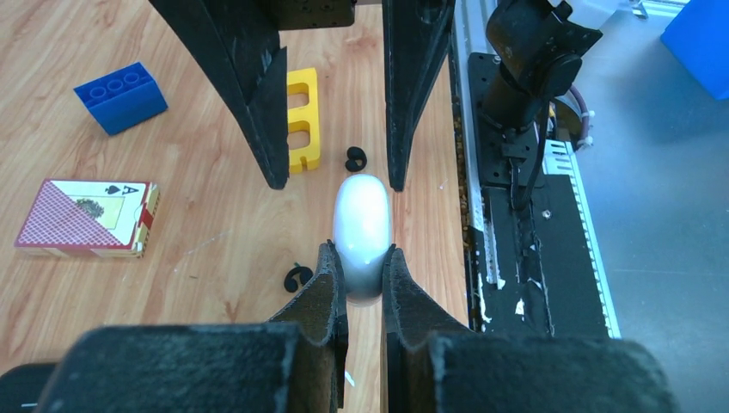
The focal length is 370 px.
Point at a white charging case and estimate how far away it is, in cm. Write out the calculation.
Position in the image: (361, 227)
Edges: (362, 174), (362, 305)
Apparent size = 305 - 174 = 131 px
True size ~ 5.1 cm
Depth = focal length * true size / apparent size = 370 * 5.1 / 131 = 14.4 cm
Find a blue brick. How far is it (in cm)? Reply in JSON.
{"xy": [120, 96], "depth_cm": 34.7}
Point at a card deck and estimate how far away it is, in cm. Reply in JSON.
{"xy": [87, 218], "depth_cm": 31.0}
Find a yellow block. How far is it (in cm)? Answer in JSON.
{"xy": [303, 120], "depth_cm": 39.0}
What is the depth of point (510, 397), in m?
0.031
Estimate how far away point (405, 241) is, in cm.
35.6
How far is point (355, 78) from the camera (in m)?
0.447
